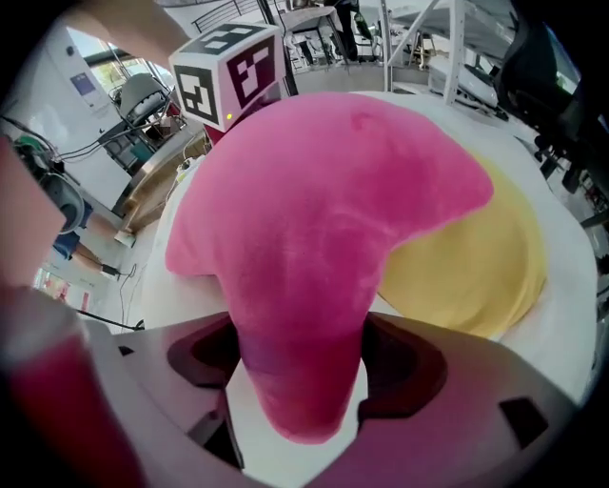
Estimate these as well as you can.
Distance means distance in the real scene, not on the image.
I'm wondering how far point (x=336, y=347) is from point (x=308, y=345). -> 1.3 cm
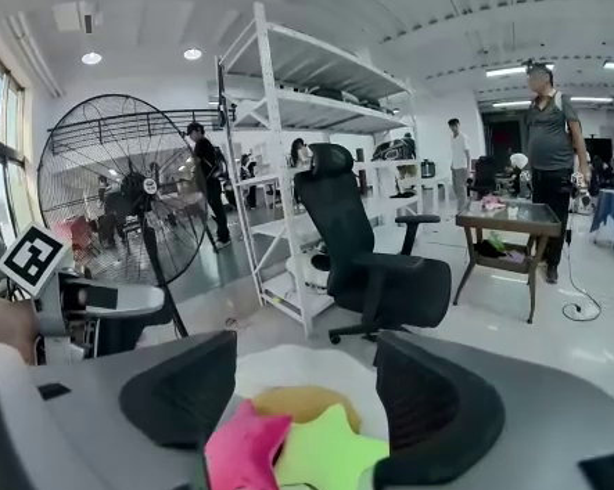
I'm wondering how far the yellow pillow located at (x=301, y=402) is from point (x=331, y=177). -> 101.0 cm
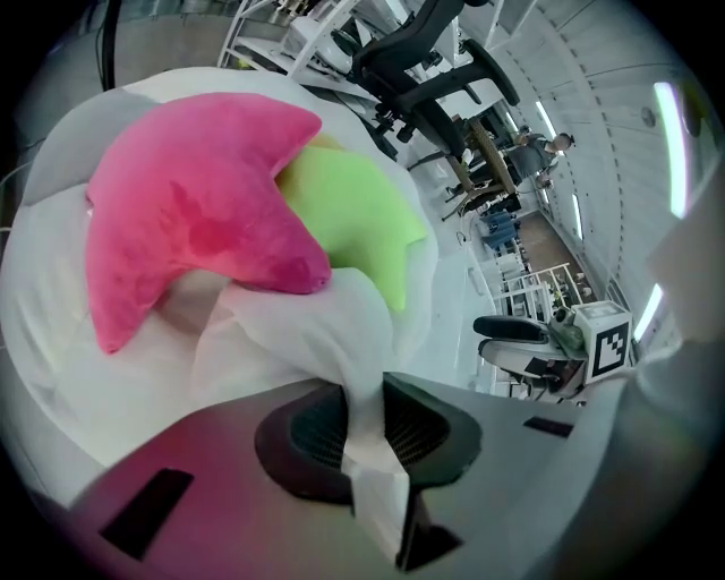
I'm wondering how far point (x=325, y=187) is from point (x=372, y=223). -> 8.0 cm
